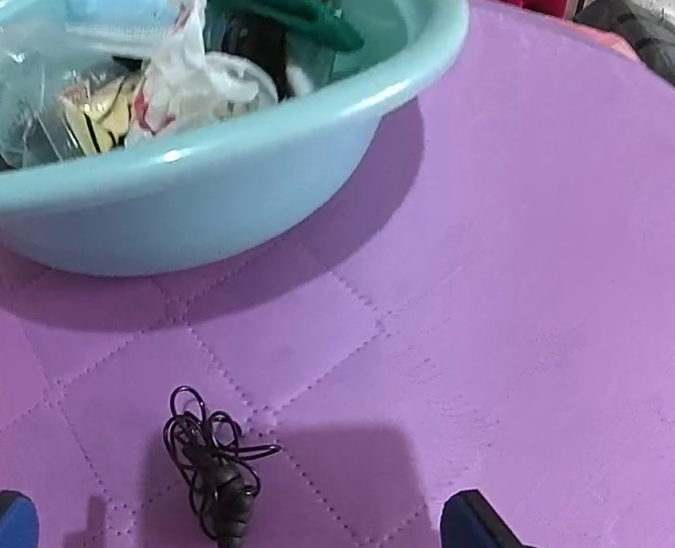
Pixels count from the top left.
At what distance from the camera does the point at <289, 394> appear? About 17.0 cm
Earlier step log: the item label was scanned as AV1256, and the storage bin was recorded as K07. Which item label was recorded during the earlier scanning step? The item label was recorded as AV1256.
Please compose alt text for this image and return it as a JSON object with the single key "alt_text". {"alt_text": "A bundled black cord on a purple quilted surface beside a light blue basin of assorted items"}
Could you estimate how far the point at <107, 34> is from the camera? About 20.0 cm
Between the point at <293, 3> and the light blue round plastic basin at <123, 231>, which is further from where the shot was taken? The point at <293, 3>
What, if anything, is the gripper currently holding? Nothing; the gripper is empty.
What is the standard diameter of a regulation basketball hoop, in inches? 18 inches
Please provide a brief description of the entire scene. A light blue plastic basin filled with assorted items, including clear and white plastic packaging, rests on a purple surface with a stitched diamond pattern. A bundled black cord lies in front of the basin. Two dark blue gripper tips are partly visible at the lower edge of the image.
